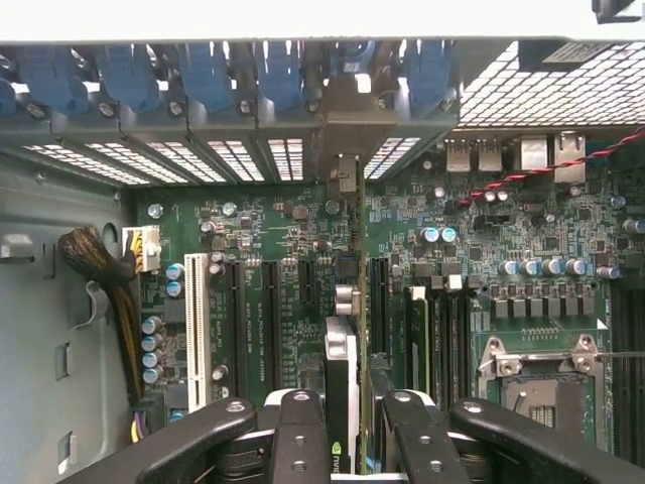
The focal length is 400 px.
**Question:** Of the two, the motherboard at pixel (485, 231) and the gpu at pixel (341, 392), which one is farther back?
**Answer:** the motherboard

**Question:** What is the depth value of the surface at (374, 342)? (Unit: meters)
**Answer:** about 0.23 meters

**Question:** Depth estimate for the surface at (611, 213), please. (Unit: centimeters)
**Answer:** about 23 centimeters

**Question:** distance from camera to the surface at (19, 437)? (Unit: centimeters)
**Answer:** about 14 centimeters

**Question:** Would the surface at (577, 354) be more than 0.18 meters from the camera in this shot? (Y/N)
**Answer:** Y

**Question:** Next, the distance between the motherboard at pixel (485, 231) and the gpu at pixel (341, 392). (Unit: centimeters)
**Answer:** about 14 centimeters

